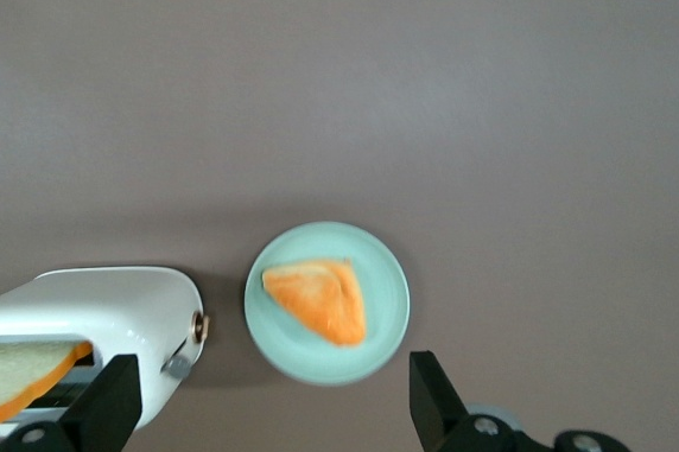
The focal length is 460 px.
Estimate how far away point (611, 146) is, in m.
0.538
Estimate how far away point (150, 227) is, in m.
0.581
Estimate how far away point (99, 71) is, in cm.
56.5
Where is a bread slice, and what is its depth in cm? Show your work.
Location: (317, 290)
Opposite edges: (286, 310), (361, 297)
Size in pixels = sqrt((361 - 286)^2 + (310 - 297)^2) = 76 px
Actual size ≈ 9.1 cm
Distance from the camera = focal length * actual size / size in pixels = 460 * 9.1 / 76 = 55.1 cm
